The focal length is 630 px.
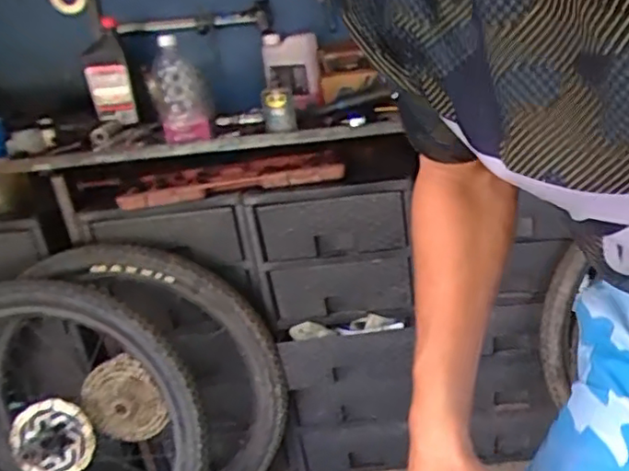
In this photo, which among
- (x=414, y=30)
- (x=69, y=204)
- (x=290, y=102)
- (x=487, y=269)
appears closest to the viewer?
(x=414, y=30)

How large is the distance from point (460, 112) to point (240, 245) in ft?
3.704

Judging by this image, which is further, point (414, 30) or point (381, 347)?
point (381, 347)

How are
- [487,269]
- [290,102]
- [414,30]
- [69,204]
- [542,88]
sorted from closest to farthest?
[542,88] → [414,30] → [487,269] → [290,102] → [69,204]

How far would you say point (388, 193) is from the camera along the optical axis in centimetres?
131.5

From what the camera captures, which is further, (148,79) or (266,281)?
(148,79)

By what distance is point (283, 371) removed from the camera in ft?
4.558

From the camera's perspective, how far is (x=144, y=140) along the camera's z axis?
4.825 ft

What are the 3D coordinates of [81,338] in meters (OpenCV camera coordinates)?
(-0.518, 0.240, 1.503)

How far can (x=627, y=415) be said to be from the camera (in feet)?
1.519

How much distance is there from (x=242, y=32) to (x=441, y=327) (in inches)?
57.57

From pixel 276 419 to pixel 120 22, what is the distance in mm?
1000

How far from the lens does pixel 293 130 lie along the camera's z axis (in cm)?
126.7

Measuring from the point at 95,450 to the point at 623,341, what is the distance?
125.2cm

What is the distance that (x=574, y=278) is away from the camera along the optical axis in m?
1.268

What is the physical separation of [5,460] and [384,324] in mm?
866

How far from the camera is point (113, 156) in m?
1.397

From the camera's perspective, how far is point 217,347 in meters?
1.503

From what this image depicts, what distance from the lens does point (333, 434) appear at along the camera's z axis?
1525mm

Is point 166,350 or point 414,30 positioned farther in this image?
point 166,350

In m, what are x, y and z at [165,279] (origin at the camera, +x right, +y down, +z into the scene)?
(-0.306, 0.096, 1.379)

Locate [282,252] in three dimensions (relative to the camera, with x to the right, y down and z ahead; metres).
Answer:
(-0.062, 0.039, 1.363)

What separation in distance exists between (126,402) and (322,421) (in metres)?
0.444
